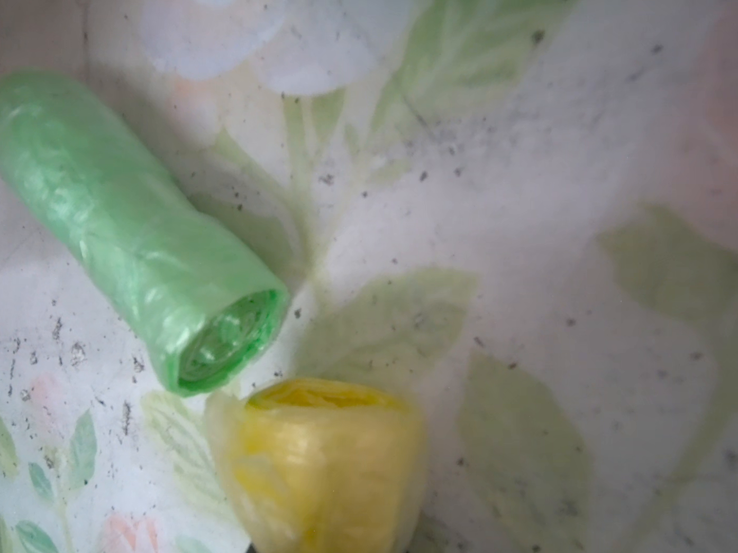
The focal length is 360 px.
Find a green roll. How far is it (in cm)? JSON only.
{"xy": [190, 287], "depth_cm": 8.1}
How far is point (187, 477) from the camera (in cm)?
12.7
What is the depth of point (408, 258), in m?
0.089
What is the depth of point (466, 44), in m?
0.080
